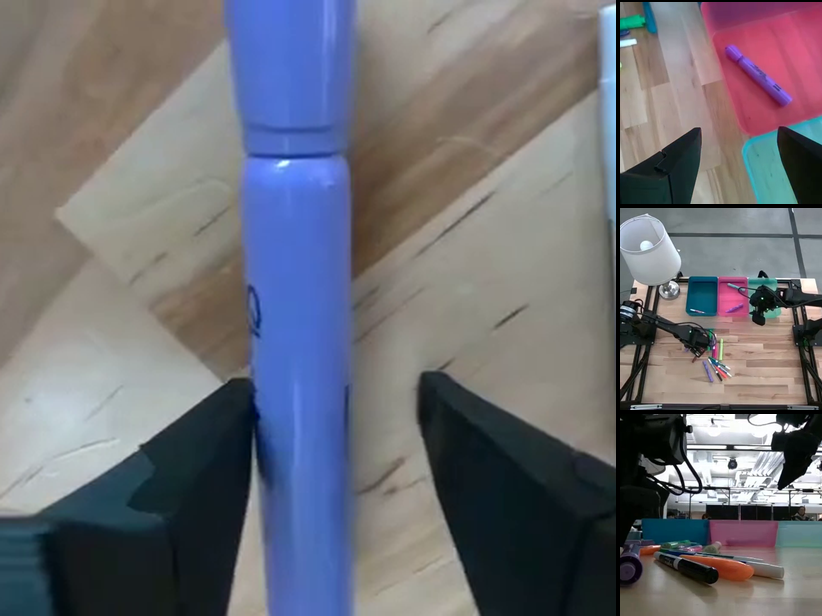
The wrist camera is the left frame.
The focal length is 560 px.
Measure the gap from the fingertips to the purple marker at (x=297, y=257). In inches, please.
2 inches
